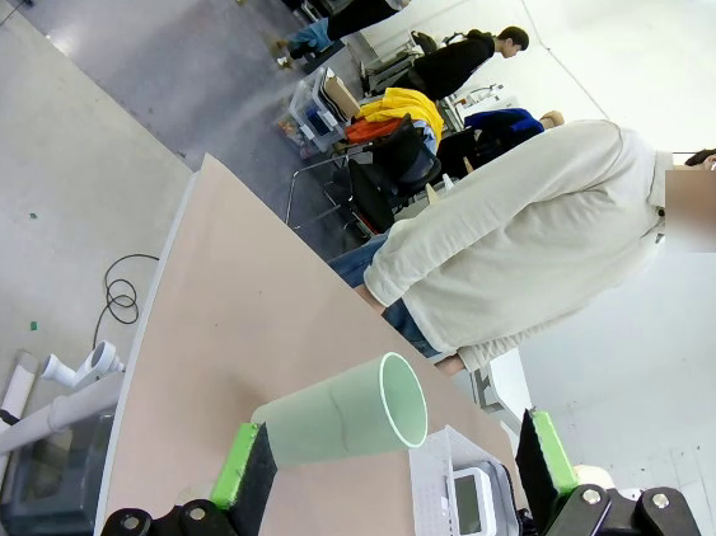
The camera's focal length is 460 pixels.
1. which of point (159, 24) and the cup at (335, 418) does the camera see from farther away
point (159, 24)
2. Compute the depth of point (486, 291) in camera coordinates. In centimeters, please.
86.4
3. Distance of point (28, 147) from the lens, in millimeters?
1181
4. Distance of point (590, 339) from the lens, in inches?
129.9
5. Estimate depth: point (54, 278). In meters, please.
1.136
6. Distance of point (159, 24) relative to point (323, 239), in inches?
61.4
